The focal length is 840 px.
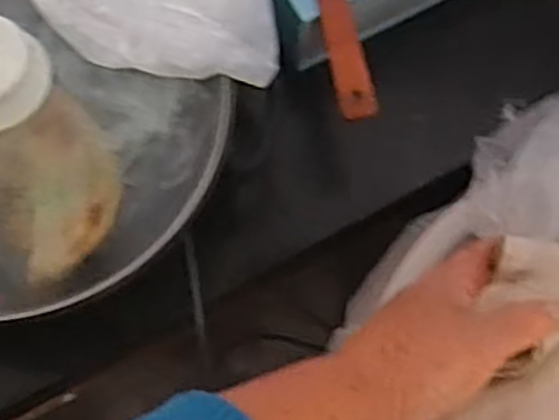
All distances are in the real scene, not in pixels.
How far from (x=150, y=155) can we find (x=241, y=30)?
0.375 feet

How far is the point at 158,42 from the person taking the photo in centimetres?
51.9

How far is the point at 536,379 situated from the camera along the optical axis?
474 mm

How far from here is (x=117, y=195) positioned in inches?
23.56

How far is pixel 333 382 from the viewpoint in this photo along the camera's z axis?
378 mm

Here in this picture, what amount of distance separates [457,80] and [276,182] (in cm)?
20.0

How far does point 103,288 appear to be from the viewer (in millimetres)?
542

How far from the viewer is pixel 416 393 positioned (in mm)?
392

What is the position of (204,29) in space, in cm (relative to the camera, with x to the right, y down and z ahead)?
(-4.7, -10.9, 51.5)

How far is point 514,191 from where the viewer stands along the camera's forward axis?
0.529 m

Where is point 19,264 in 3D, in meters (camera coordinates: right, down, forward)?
(-0.184, 0.038, 0.583)

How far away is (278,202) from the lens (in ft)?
2.769

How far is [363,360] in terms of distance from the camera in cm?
39.2

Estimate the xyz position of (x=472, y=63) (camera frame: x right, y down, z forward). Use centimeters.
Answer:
(18.3, -13.9, 82.4)
